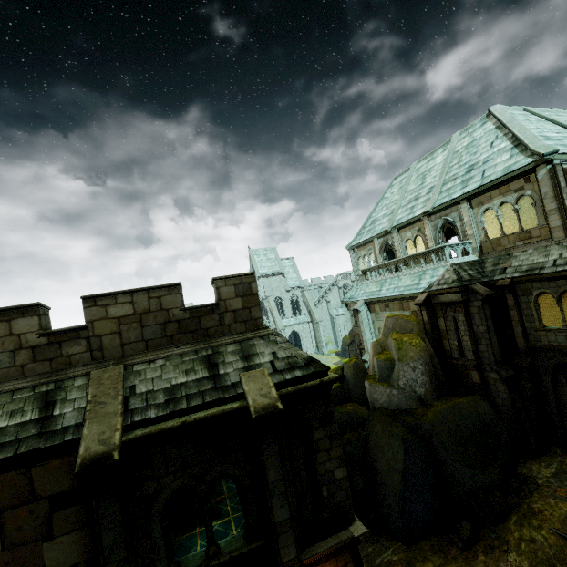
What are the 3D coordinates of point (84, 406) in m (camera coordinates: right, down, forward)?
(-4.96, 3.06, 7.23)

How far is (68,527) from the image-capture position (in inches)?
252

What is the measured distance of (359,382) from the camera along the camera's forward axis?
65.2ft

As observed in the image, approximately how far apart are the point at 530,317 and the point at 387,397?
8.41m

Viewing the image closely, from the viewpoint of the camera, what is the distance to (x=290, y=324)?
53.1 meters

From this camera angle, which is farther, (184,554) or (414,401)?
(414,401)

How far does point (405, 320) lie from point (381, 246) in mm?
10354

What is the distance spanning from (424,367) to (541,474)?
6635mm

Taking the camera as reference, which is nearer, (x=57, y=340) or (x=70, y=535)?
(x=70, y=535)

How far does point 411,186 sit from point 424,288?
37.4 feet

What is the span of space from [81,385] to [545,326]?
64.4ft

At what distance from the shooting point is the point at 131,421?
704 centimetres

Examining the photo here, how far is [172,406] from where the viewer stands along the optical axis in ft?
24.4

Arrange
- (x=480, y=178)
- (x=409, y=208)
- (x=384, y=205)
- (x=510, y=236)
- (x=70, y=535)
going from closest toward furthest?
(x=70, y=535), (x=510, y=236), (x=480, y=178), (x=409, y=208), (x=384, y=205)

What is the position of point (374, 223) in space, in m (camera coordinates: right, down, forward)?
(8.96, -5.87, 28.91)

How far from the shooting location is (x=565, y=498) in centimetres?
1188

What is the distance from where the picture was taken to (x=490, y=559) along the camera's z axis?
36.6 feet

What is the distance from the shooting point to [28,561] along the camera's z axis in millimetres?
6125

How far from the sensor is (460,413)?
47.8ft

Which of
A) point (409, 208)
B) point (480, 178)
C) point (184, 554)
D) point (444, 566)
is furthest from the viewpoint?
point (409, 208)

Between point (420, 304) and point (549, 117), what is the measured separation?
1534 centimetres

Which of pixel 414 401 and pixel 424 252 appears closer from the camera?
pixel 414 401

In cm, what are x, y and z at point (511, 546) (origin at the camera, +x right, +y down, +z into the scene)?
(865, 998, 1110)
